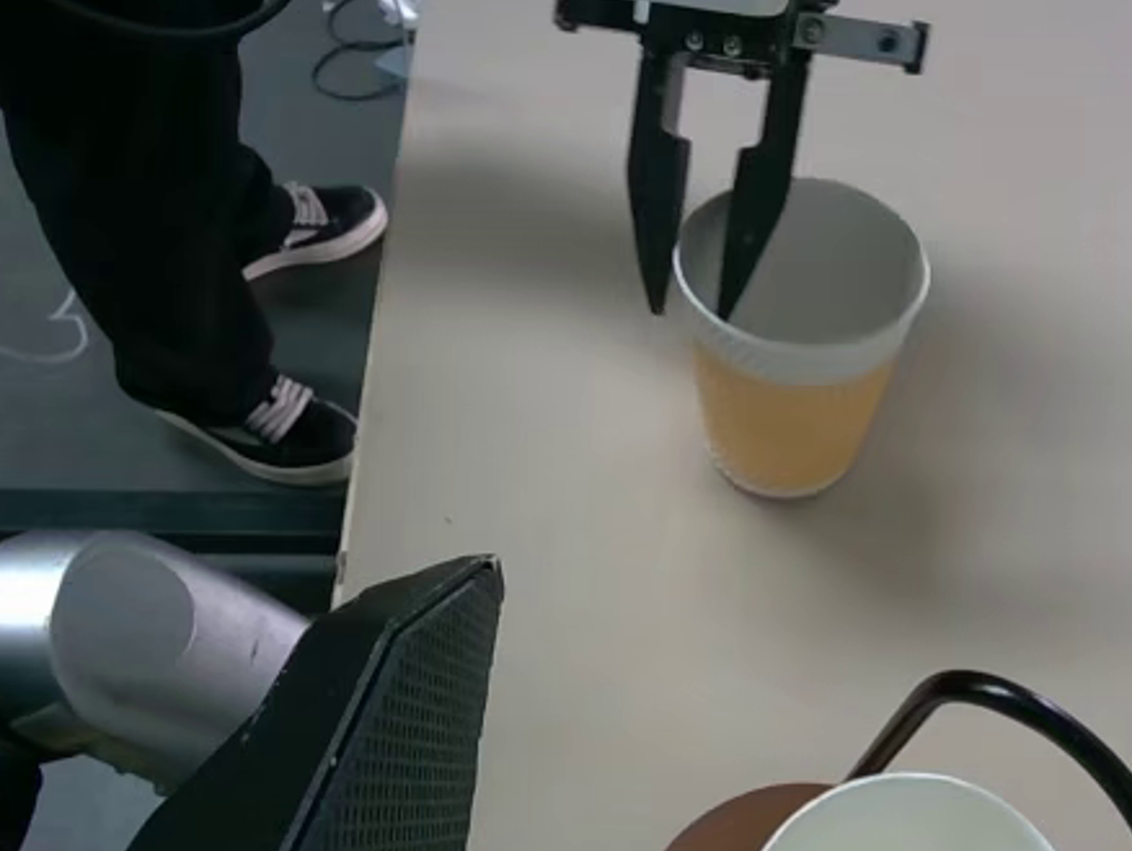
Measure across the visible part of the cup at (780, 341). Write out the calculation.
Real span ≈ 6.3 cm
Edge pixels: (697, 357), (913, 317)
Span in the image = √((913 - 697)² + (357 - 317)²) = 220 px
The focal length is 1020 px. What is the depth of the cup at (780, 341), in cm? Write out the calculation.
Distance from the camera = focal length · real span / span in the image = 1020 · 6.3 / 220 = 29.2 cm
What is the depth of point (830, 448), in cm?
32.6
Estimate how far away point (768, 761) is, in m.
0.307
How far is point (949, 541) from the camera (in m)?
0.353
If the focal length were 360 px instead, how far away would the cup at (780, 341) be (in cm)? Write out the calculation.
Distance from the camera = focal length · real span / span in the image = 360 · 6.3 / 220 = 10.3 cm
